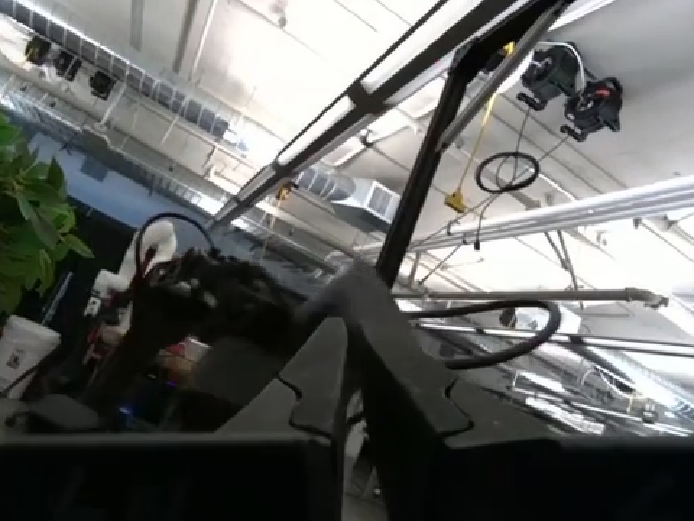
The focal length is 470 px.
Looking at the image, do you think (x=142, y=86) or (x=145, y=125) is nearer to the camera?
(x=142, y=86)

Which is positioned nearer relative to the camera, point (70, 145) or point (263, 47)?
point (263, 47)

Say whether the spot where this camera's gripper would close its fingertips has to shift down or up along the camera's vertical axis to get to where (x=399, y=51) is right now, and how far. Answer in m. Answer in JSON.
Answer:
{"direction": "up", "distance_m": 0.740}

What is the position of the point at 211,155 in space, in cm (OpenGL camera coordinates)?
(-132.8, 102.5, -450.3)

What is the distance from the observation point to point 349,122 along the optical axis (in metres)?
2.100

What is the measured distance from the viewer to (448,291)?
476.1cm

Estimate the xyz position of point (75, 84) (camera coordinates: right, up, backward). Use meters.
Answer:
(-2.488, 1.614, -4.097)

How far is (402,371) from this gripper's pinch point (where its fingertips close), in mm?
32

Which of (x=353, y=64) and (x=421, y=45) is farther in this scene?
(x=353, y=64)

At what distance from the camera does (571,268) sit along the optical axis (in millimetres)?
3631

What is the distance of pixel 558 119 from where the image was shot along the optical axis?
263.1 centimetres

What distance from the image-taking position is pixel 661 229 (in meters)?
2.968

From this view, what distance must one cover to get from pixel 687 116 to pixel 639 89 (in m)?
0.260

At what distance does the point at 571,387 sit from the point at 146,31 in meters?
4.910

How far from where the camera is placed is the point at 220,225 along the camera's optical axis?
4.893 m

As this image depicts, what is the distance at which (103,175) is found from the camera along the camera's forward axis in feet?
15.552

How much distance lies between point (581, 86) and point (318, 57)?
1.499 m

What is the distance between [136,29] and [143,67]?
275 millimetres

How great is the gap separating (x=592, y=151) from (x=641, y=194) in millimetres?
367

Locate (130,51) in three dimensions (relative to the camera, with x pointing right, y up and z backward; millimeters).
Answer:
(-1703, 1646, -3555)

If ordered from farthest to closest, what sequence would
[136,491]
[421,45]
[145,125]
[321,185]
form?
[145,125]
[321,185]
[421,45]
[136,491]

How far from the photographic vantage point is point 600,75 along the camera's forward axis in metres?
2.288

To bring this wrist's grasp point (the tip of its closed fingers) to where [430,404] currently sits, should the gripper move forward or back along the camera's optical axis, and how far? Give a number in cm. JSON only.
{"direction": "back", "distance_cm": 4.2}

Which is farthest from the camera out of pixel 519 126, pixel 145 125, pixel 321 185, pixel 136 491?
pixel 145 125

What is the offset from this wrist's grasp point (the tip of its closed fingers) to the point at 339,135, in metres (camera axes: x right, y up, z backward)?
(-0.043, 0.612, -2.121)

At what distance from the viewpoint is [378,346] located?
0.297 feet

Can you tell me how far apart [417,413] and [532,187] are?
337.7 centimetres
